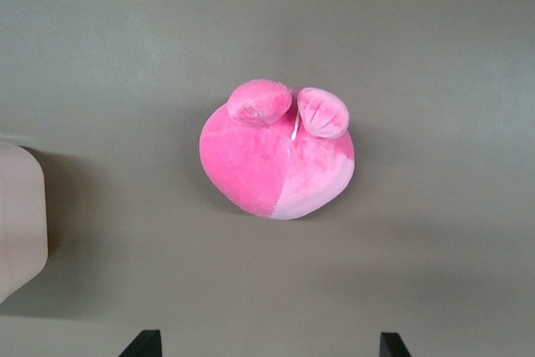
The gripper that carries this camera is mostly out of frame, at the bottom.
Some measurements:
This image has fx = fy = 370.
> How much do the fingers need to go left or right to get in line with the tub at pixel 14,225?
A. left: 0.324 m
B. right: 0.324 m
A.
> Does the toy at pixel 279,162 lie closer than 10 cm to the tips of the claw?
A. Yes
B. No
B.
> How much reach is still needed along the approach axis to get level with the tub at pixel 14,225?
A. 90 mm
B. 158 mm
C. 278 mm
C.
